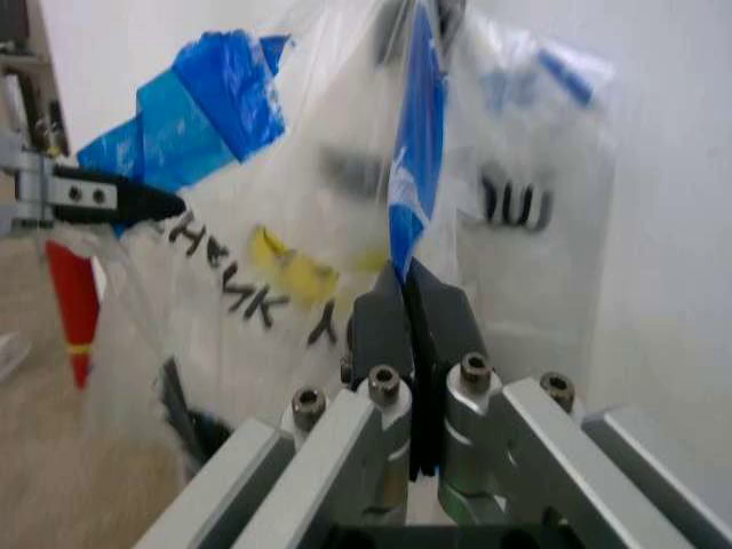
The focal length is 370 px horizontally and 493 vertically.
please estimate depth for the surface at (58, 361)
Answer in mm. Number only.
995
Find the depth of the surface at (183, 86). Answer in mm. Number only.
221
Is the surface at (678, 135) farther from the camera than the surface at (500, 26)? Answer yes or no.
no
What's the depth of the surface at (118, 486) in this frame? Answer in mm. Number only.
682
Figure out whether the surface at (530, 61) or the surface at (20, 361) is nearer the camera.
surface at (530, 61)
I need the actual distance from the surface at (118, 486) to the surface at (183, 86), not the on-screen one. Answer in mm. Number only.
689
